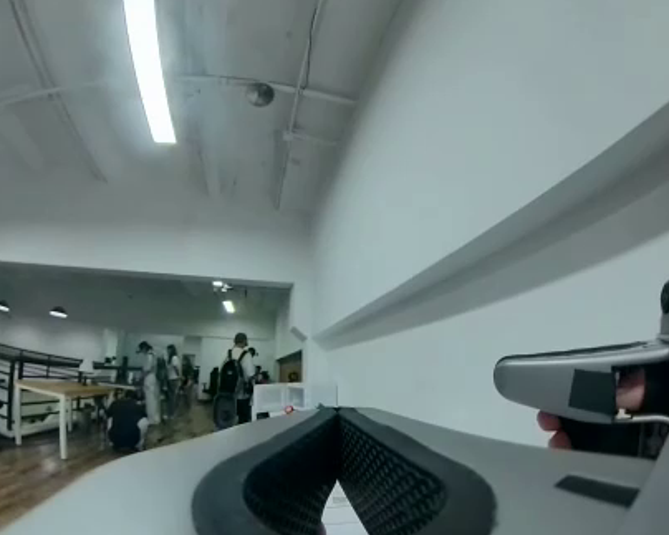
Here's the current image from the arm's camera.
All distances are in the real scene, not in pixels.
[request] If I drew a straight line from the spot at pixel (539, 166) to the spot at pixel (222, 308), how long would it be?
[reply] 5.2 metres
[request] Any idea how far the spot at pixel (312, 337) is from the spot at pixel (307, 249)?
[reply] 1.1 metres
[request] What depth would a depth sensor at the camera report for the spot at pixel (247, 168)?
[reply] 2.7 metres
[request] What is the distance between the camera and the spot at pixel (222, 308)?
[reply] 4.8 metres
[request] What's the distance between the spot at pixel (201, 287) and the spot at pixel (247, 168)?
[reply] 3.1 metres
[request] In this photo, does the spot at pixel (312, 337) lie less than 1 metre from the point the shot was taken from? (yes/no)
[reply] no
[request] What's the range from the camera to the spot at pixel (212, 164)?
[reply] 2.4 metres
